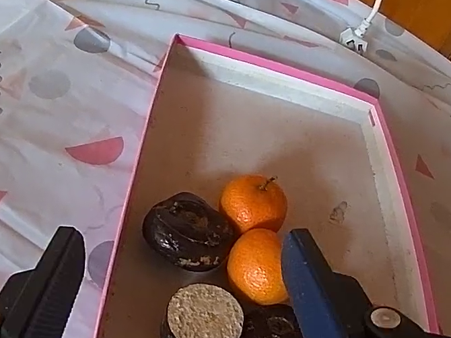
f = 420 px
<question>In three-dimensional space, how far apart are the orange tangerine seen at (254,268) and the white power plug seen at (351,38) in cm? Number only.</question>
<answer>33.4</answer>
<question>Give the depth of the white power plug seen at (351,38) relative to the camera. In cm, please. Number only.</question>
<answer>43.0</answer>
